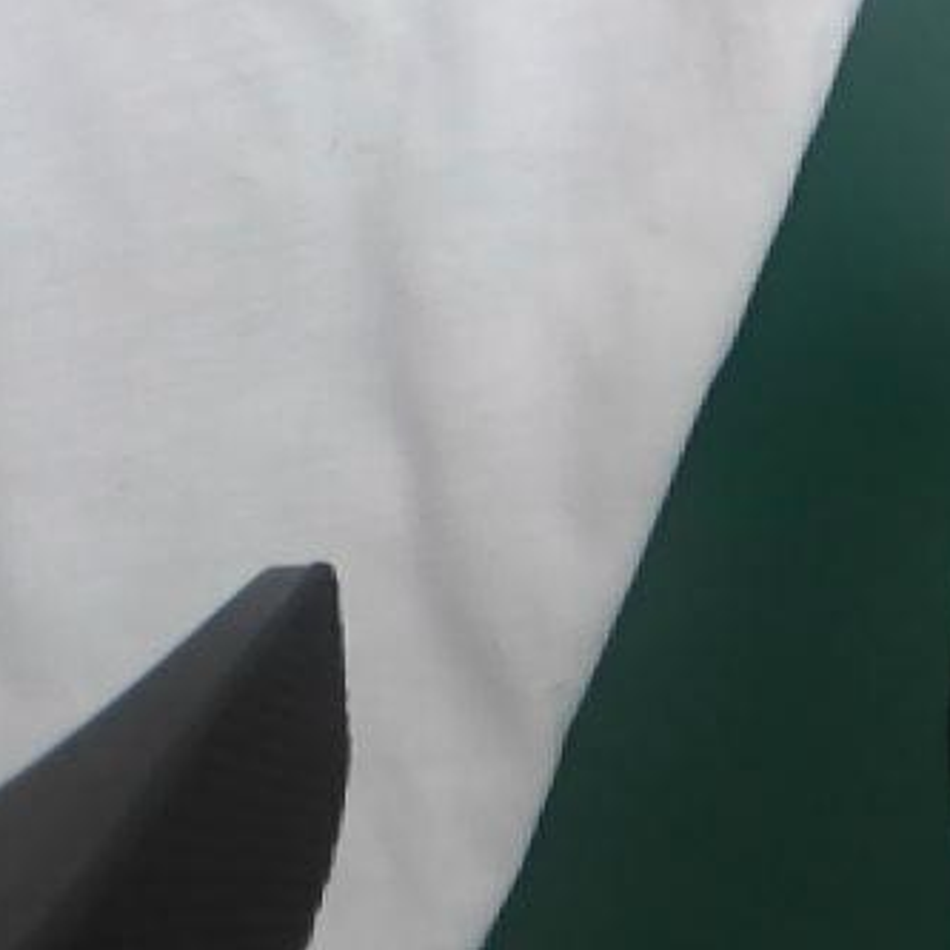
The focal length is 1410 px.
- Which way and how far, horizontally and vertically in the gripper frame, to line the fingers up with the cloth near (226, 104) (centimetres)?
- 5.4 centimetres to the left, 3.1 centimetres up
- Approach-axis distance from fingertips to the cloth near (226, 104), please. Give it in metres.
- 0.080 metres
